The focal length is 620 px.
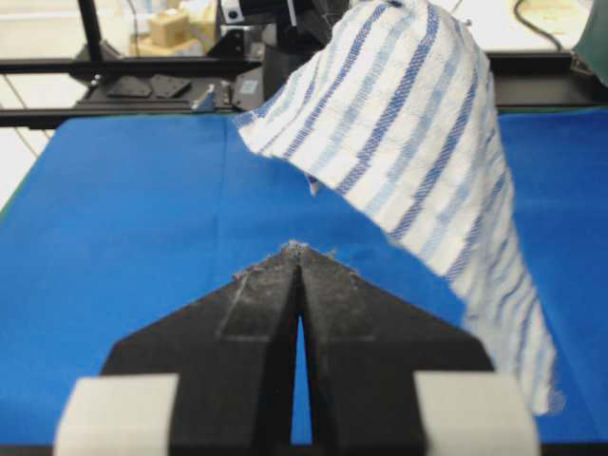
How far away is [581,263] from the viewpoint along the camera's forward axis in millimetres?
557

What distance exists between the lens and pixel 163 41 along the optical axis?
220.6cm

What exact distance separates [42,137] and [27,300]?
1.314 ft

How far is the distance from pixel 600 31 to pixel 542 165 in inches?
12.01

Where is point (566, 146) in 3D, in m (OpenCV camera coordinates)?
(0.311, -0.107, 0.722)

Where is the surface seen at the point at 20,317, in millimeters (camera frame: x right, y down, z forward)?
(-231, 66, 508)

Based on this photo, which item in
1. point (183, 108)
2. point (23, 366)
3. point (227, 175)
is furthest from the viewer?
point (183, 108)

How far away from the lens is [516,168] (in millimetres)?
685

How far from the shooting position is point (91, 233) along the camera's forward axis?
59.8 centimetres

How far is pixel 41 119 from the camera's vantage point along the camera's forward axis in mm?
807

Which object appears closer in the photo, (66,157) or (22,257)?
(22,257)

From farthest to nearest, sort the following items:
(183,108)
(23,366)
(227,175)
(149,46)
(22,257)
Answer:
(149,46)
(183,108)
(227,175)
(22,257)
(23,366)

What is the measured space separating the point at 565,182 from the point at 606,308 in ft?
0.632

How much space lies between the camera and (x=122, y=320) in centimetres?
50.4

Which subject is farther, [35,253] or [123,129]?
[123,129]

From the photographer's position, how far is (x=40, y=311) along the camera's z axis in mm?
514

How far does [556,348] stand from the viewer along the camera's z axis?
1.571ft

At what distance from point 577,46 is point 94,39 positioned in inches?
28.07

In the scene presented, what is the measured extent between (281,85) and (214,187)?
17.5 cm

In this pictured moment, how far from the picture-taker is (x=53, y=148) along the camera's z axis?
28.71 inches

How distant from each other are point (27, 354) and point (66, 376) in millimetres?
43

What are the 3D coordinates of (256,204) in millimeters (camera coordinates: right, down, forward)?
(-45, -34, 634)

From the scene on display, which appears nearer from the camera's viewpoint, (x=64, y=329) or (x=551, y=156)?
(x=64, y=329)
